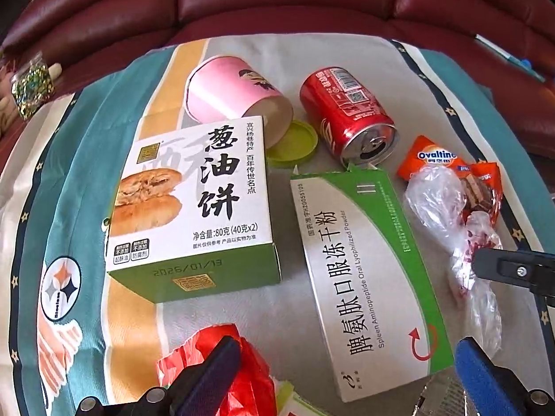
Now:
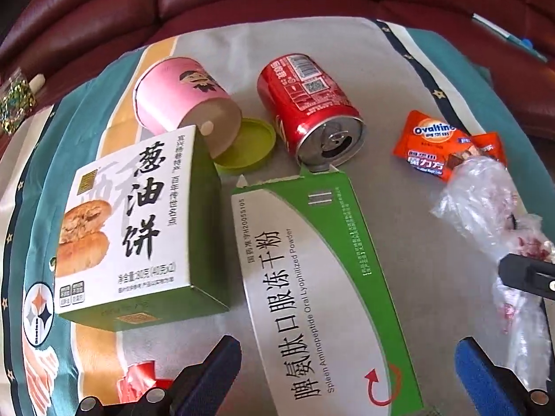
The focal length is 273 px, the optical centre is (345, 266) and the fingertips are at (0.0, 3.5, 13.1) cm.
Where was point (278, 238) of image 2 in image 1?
[334, 217]
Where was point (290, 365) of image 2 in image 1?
[346, 323]
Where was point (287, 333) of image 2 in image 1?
[344, 295]
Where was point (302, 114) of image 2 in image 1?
[349, 120]
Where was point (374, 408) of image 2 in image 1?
[417, 362]
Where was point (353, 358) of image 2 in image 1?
[399, 318]
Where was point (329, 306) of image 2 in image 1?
[378, 274]
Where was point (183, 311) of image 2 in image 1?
[241, 279]
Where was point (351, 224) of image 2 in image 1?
[392, 210]
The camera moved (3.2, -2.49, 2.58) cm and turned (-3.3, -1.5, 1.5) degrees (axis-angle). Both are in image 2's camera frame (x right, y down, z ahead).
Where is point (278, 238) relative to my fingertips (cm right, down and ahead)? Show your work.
In image 1: (334, 217)
Lens distortion: small
Corrected for the turn = (334, 217) rotated by (3.3, 1.5, -1.5) degrees = (340, 201)
Parallax in x = 340 − 278 = 62 px
Pixels from centre = 340 − 345 = -5 px
Depth = (focal length × move right − pixels from centre × move ahead) ÷ parallax = (273 × 3.2 − (-5) × 2.58) ÷ 62 = (873.6 − (-12.9)) ÷ 62 = 886.5 ÷ 62 = 14.3 cm
Right of the camera = (x − centre x) × depth ÷ focal length = (278 − 345) × 14.3 ÷ 273 = -3.5 cm
Down from the camera = (y − centre y) × depth ÷ focal length = (238 − 266) × 14.3 ÷ 273 = -1.5 cm
Offset = (right, down, depth) − fingertips = (-3.5, -1.5, 14.3) − (0.0, 3.5, 13.1) = (-3.5, -5.0, 1.2) cm
Would closing now pinch that exact spot? no
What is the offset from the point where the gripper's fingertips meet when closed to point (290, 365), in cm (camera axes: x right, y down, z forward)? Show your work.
In image 1: (346, 323)
Lens distortion: too large to triangulate
Estimated depth ≈ 12.3 cm
Right of the camera ≈ -2.7 cm
Down from the camera ≈ 4.8 cm
Offset = (right, down, depth) − fingertips = (-2.7, 4.8, 12.3) − (0.0, 3.5, 13.1) = (-2.7, 1.3, -0.8) cm
Would closing now pinch that exact spot? maybe
